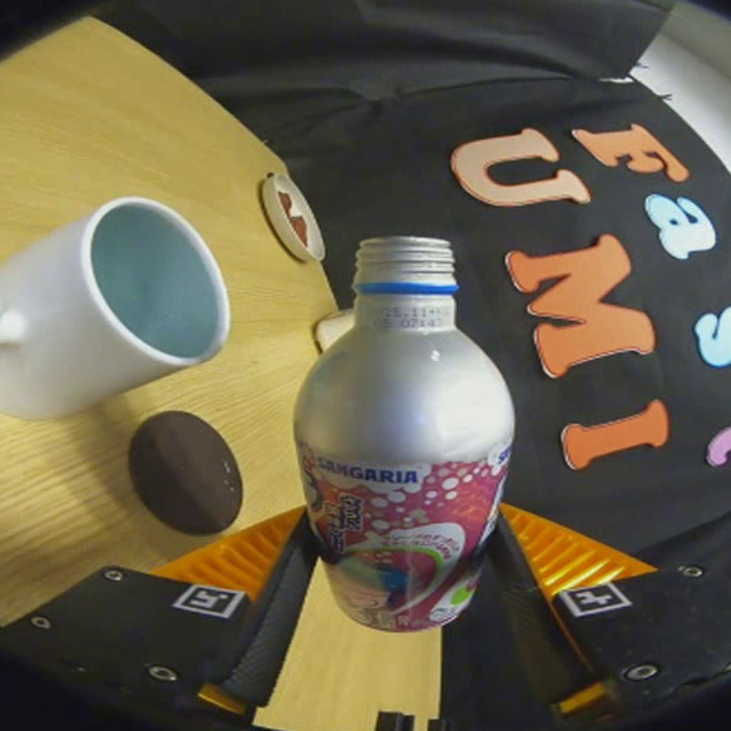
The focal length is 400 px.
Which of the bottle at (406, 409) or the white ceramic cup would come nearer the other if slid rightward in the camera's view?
the white ceramic cup
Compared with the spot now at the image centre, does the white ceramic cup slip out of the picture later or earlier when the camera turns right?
earlier
